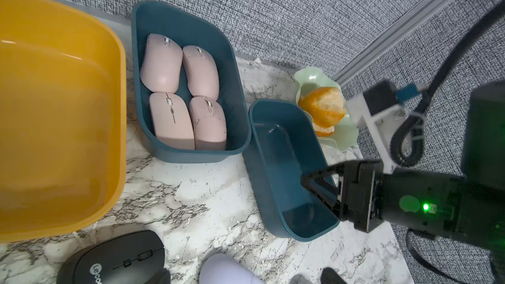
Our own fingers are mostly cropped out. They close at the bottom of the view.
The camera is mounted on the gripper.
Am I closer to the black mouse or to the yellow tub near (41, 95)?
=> The black mouse.
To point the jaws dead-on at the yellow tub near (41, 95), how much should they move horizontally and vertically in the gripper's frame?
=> 23.7 cm to the left, then 5.2 cm up.
